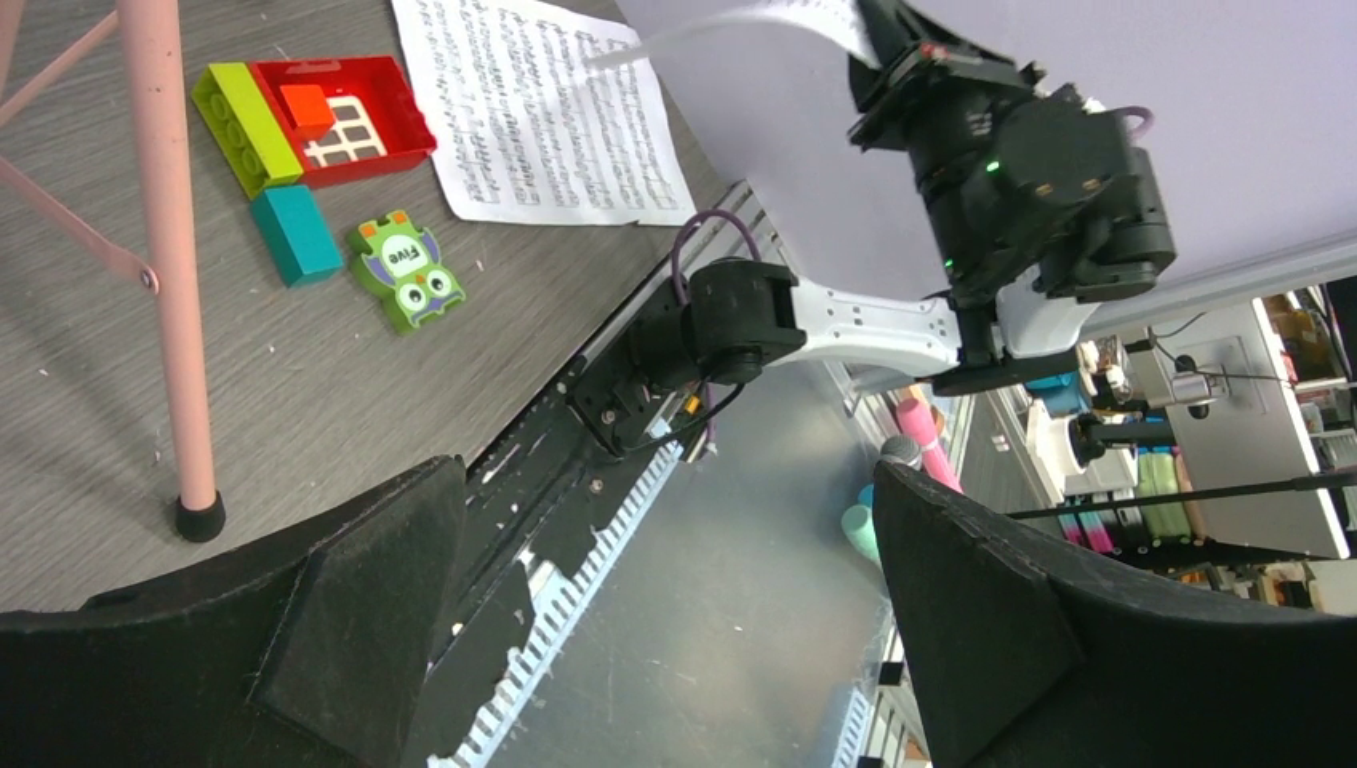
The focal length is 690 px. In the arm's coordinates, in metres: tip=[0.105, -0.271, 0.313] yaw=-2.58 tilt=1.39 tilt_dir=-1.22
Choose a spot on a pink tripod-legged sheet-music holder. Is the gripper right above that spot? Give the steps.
Pink tripod-legged sheet-music holder: pixel (200, 512)
Spot straight below the gripper: (217, 593)
Error right in the picture ≈ -0.023 m
Error up in the picture ≈ 0.031 m
Picture right, in the arm's axes = (cos(yaw), sin(yaw)) = (cos(-2.58), sin(-2.58)) = (-0.846, -0.533)
Picture up, in the arm's axes = (-sin(yaw), cos(yaw)) = (0.533, -0.846)
Move = error right × picture right + error up × picture up = -0.023 × (-0.846, -0.533) + 0.031 × (0.533, -0.846) = (0.036, -0.014) m
Goal = tip + move = (0.105, -0.271) + (0.036, -0.014) = (0.141, -0.285) m
Distance to move = √(0.036² + (-0.014)²) = 0.039 m
Lined up (within 0.02 m)? 0.039 ≥ 0.02, so no
